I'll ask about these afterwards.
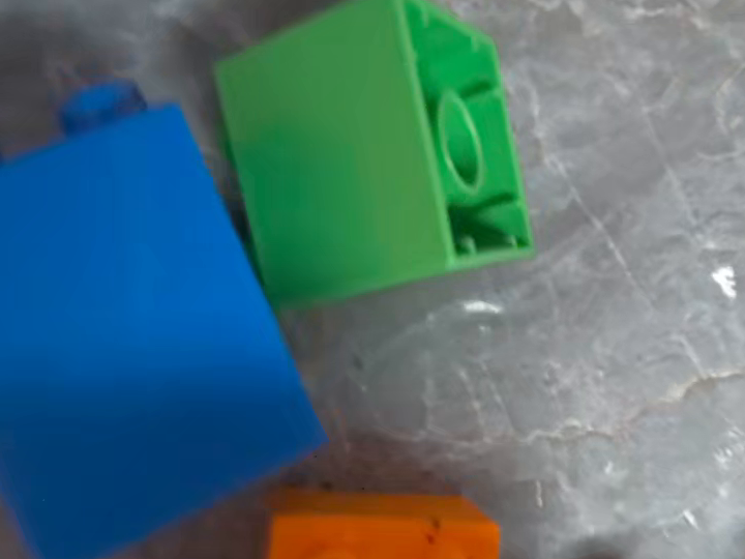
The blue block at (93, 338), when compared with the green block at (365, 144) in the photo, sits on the left.
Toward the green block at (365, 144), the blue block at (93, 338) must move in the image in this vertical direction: up.
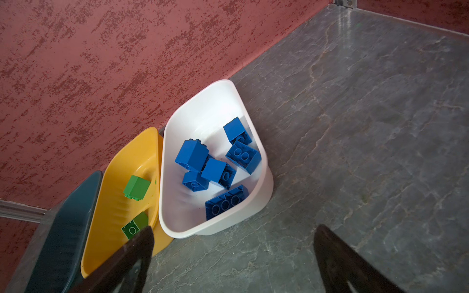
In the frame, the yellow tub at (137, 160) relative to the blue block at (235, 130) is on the left.
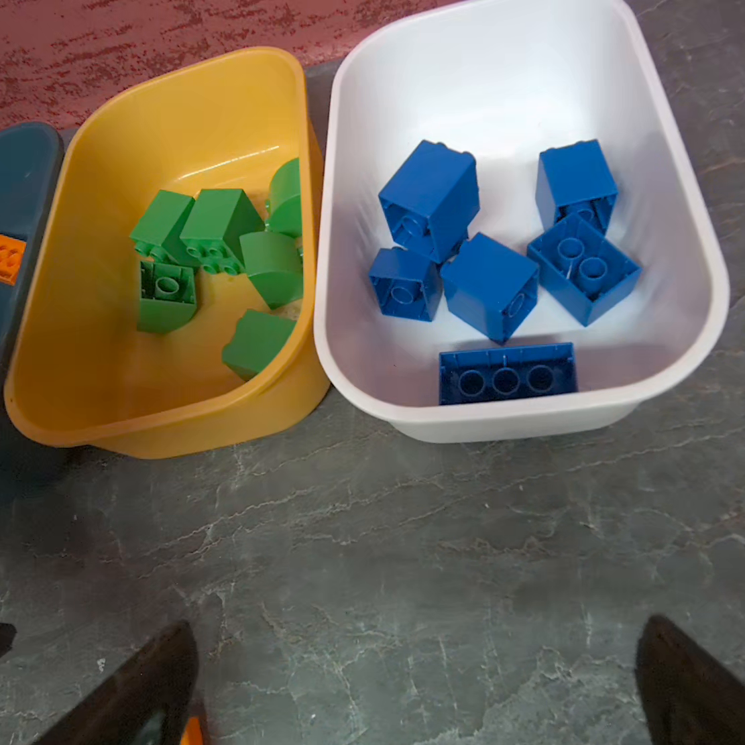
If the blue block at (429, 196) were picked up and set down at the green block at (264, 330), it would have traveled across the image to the left.
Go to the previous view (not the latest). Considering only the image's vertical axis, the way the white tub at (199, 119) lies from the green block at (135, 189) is up.
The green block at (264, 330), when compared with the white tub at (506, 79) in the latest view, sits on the left.
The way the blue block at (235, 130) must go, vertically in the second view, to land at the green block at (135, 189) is down.
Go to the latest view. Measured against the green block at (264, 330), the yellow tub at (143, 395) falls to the left in the image.
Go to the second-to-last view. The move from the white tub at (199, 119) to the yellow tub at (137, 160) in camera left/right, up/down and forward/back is 164 mm to the left, 90 mm down and 45 mm forward.
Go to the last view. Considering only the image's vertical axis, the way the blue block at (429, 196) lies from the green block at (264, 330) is up.
